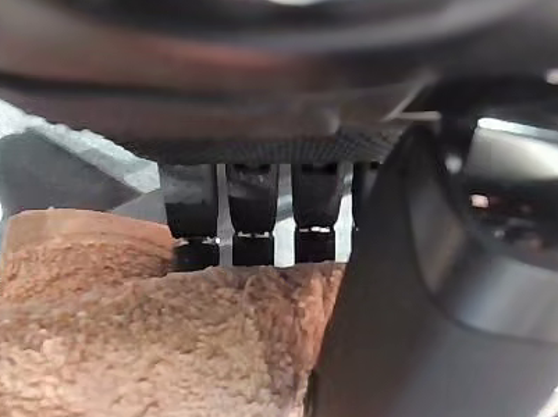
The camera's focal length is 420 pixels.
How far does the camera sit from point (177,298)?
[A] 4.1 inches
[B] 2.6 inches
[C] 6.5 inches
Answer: [A] 4.1 inches
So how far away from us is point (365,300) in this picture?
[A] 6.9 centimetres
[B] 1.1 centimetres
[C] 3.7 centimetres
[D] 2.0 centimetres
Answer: [A] 6.9 centimetres
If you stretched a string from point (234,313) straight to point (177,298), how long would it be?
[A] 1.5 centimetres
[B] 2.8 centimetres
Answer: [A] 1.5 centimetres
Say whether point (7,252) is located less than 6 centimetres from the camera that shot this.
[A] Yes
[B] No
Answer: [B] No
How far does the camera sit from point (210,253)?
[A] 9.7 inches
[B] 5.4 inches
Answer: [B] 5.4 inches
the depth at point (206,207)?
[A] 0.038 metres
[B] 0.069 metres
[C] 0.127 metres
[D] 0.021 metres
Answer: [C] 0.127 metres
